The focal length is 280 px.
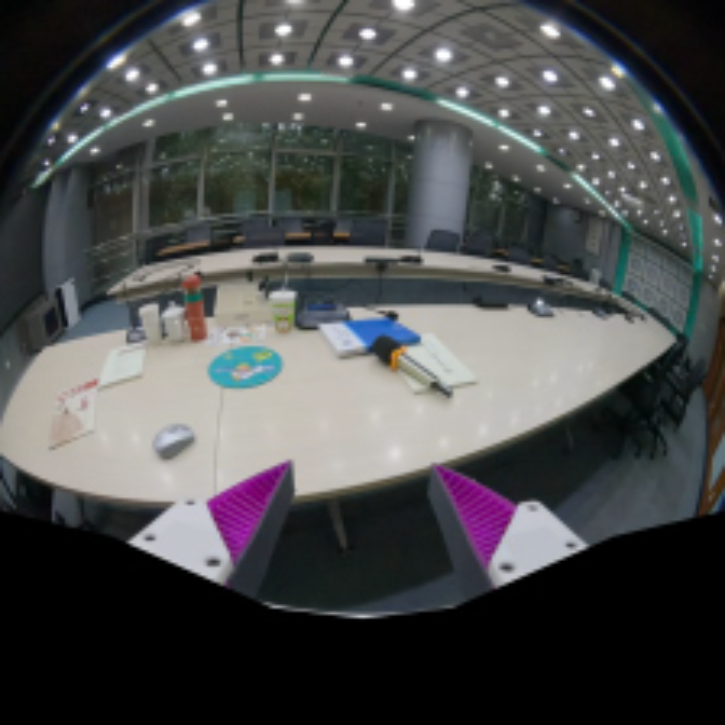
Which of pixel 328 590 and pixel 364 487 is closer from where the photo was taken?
pixel 364 487

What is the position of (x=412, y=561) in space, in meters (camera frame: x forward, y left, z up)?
(0.998, -0.218, -0.877)

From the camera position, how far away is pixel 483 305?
1405 mm

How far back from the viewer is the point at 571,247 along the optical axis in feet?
23.824

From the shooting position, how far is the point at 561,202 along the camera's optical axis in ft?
21.796

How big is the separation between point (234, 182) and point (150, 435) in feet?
18.037

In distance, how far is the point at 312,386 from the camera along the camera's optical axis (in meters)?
0.702

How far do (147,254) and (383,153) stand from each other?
16.999 feet

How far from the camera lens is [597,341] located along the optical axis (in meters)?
1.264

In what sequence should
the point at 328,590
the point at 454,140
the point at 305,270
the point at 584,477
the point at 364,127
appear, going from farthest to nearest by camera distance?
the point at 364,127
the point at 454,140
the point at 305,270
the point at 584,477
the point at 328,590

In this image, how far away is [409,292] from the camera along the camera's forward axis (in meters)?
3.860

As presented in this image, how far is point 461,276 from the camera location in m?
2.433

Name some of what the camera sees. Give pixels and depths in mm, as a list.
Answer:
- teal round disc (247, 367): 744 mm
- long pale table (487, 406): 686 mm

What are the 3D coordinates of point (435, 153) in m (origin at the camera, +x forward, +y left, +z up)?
(3.457, -1.141, 3.279)

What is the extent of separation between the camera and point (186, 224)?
411.6cm

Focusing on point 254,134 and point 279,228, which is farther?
point 254,134

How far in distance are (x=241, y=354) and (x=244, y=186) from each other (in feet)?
17.002

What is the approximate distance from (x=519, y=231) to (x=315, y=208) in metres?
6.667
